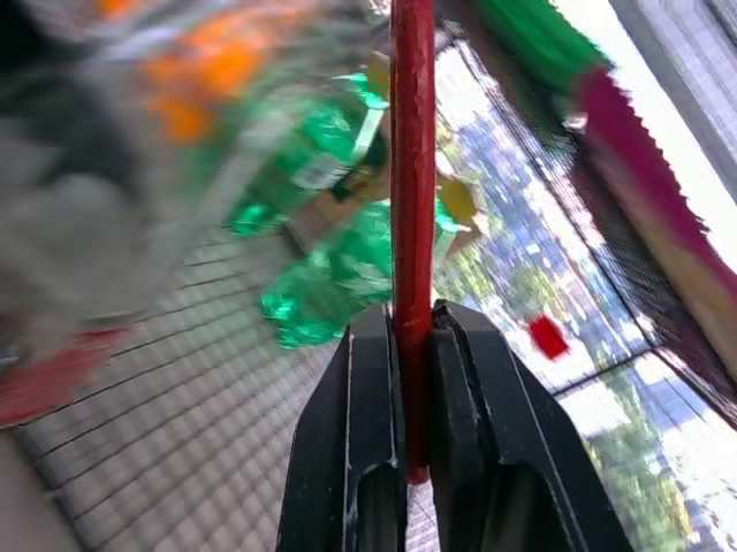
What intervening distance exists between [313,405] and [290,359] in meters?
0.253

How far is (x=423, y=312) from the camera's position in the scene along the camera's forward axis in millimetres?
79

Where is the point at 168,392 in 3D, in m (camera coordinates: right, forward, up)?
(-0.094, 0.219, -0.057)

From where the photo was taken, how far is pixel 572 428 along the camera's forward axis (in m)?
0.065

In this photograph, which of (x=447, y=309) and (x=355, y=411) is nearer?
(x=355, y=411)

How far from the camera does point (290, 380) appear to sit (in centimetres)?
30.2

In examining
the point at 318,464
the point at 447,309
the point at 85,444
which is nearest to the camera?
the point at 318,464

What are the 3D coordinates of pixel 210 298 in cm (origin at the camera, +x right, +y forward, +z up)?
(-9.4, 28.1, -1.4)

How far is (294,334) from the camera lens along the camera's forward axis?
1.013ft

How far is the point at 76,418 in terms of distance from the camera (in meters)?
0.179

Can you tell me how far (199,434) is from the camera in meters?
0.220

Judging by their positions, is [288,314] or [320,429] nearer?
[320,429]

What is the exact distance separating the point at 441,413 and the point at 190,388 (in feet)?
0.633

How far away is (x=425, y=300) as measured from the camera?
0.079 metres

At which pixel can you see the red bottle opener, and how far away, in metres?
[411,220], 0.077 metres

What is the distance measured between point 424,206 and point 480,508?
0.153 feet

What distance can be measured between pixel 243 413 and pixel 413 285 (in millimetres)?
202

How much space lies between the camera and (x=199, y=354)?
24.9 cm
